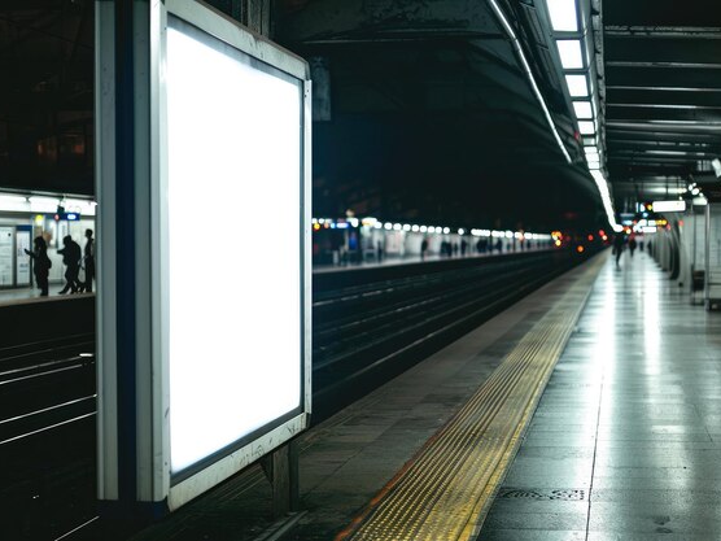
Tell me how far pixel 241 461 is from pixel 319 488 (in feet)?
7.55

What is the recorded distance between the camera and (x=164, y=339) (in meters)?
3.89

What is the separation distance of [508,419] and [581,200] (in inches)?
2573

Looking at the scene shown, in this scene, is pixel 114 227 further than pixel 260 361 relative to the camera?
No

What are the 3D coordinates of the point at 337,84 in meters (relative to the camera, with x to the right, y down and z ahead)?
(-0.51, -4.14, 23.73)

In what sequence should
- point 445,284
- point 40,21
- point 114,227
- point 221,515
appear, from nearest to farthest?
point 114,227 → point 221,515 → point 40,21 → point 445,284

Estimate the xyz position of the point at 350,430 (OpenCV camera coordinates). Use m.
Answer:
(-0.09, 1.41, 9.38)

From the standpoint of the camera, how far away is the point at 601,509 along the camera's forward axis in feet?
20.9

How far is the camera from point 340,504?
21.6 feet

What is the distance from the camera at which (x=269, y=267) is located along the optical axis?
17.4 feet

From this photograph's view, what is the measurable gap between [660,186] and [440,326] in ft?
43.0

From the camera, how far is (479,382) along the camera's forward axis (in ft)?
41.3

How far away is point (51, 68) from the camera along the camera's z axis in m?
25.0

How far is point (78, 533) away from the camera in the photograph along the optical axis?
276 inches

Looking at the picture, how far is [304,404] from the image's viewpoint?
5.83 meters

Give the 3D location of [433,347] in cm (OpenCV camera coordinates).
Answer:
(150, 157, 2176)

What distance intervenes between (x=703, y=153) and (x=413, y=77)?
721 centimetres

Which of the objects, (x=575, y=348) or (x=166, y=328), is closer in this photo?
(x=166, y=328)

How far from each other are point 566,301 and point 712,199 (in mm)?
8078

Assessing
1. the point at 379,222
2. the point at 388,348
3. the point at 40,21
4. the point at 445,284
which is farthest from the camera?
the point at 379,222

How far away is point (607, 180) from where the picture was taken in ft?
88.5

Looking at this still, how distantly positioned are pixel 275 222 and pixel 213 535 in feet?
6.13

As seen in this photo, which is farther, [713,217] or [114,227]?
[713,217]
